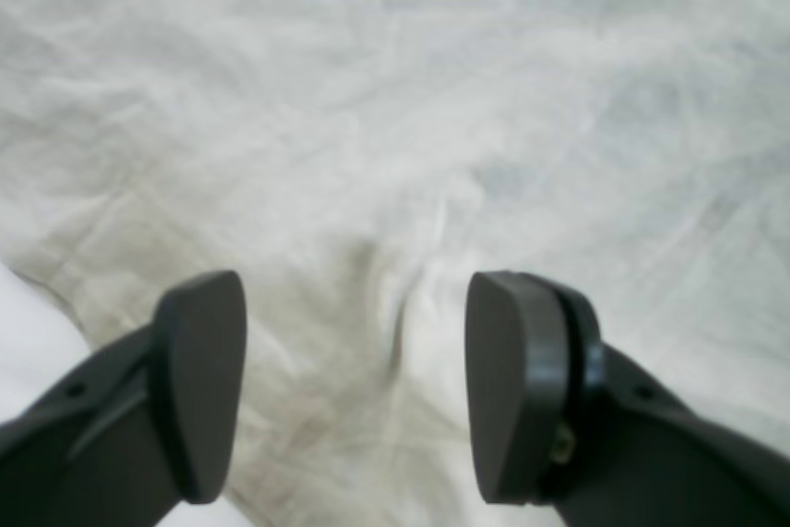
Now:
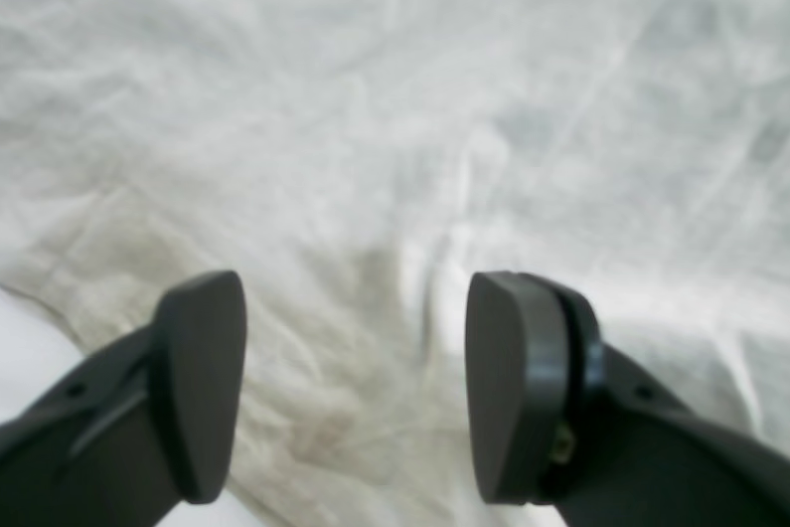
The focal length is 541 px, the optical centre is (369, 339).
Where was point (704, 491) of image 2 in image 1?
on the gripper
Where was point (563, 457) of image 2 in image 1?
on the gripper
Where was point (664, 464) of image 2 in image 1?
on the gripper
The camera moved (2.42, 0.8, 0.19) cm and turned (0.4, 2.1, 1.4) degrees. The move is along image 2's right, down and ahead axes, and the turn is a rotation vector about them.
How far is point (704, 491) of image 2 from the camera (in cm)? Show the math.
In image 1: it moves with the camera, so can't triangulate
Estimated depth ~ 6.3 cm
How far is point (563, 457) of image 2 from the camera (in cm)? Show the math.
In image 1: it moves with the camera, so can't triangulate
Estimated depth ~ 8.8 cm
